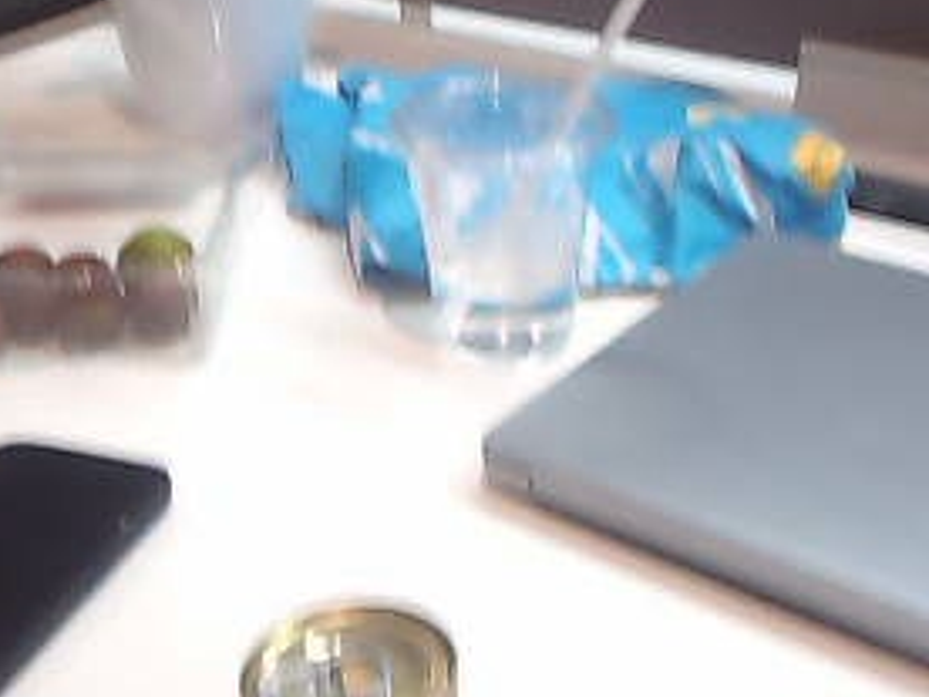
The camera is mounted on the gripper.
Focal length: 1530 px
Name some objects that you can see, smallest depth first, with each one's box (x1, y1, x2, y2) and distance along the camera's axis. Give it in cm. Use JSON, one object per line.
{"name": "clear glass cup", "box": [394, 71, 609, 357], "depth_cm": 60.4}
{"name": "blue snack bag", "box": [279, 67, 855, 290], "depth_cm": 74.7}

